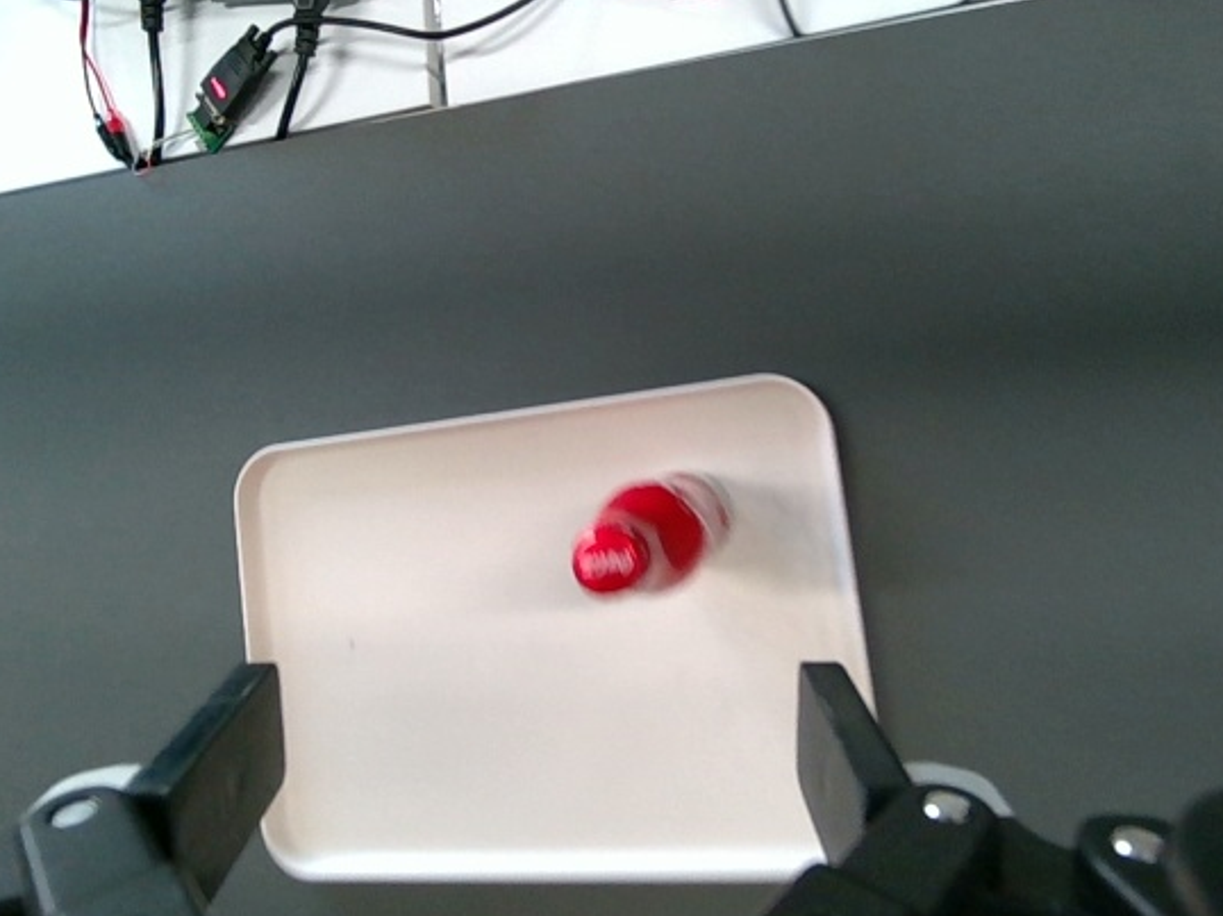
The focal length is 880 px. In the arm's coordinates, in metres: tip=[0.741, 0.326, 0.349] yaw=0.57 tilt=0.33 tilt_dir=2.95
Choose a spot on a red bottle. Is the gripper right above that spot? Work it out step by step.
Red bottle: at (639, 535)
Spot straight below the gripper: (700, 546)
Gap right in the picture ≈ -0.017 m
Gap up in the picture ≈ 0.009 m
Picture right, in the arm's axes = (cos(yaw), sin(yaw)) = (cos(0.57), sin(0.57)) = (0.842, 0.540)
Picture up, in the arm's axes = (-sin(yaw), cos(yaw)) = (-0.540, 0.842)
Move = gap right · picture right + gap up · picture up = -0.017 · (0.842, 0.540) + 0.009 · (-0.540, 0.842) = (-0.019, -0.002) m
Target = tip + move = (0.741, 0.326) + (-0.019, -0.002) = (0.722, 0.324) m
Distance to move = √((-0.019)² + (-0.002)²) = 0.019 m
Lined up (within 0.02 m)? 0.019 < 0.02, so yes
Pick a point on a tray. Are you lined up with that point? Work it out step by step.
Tray: at (442, 721)
Spot straight below the gripper: (700, 546)
Gap right in the picture ≈ -0.170 m
Gap up in the picture ≈ -0.114 m
Picture right, in the arm's axes = (cos(yaw), sin(yaw)) = (cos(0.57), sin(0.57)) = (0.842, 0.540)
Picture up, in the arm's axes = (-sin(yaw), cos(yaw)) = (-0.540, 0.842)
Move = gap right · picture right + gap up · picture up = -0.170 · (0.842, 0.540) + (-0.114) · (-0.540, 0.842) = (-0.082, -0.188) m
Target = tip + move = (0.741, 0.326) + (-0.082, -0.188) = (0.659, 0.138) m
Distance to move = √((-0.082)² + (-0.188)²) = 0.205 m
Lined up (within 0.02 m)? 0.205 ≥ 0.02, so no
